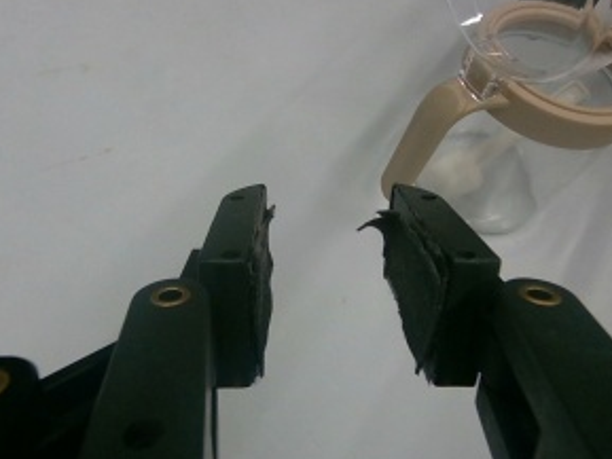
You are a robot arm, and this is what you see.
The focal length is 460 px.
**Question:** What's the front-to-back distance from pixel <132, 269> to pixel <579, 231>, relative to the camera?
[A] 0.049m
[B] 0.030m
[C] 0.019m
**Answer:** [A] 0.049m

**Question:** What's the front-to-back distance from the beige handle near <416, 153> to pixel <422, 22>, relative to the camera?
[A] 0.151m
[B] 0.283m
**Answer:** [A] 0.151m

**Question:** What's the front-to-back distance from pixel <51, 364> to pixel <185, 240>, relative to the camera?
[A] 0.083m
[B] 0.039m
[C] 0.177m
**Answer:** [B] 0.039m

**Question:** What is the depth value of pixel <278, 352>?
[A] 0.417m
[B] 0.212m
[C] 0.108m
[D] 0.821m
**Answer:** [B] 0.212m

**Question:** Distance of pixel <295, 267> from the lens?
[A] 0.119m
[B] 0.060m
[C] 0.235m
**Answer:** [C] 0.235m

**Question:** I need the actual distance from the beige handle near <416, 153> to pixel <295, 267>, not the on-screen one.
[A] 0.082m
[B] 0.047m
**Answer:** [A] 0.082m

